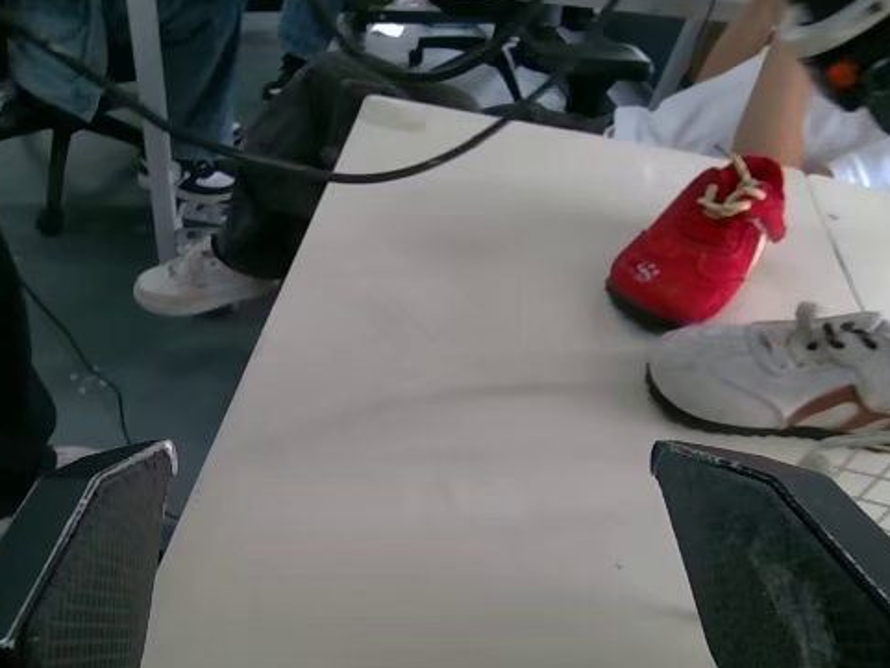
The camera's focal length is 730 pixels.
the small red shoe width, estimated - 6.6 cm
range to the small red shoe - 43.0 cm
